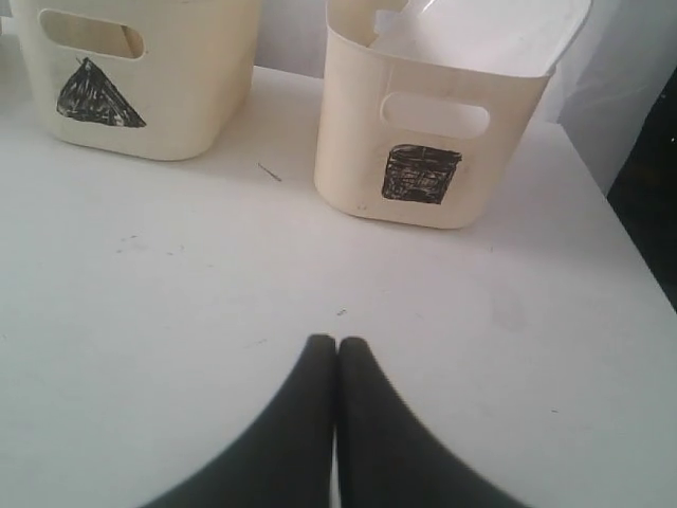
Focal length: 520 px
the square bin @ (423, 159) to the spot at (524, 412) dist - 19.3 centimetres
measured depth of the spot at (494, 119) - 37.6 centimetres
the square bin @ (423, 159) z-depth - 40.7 centimetres
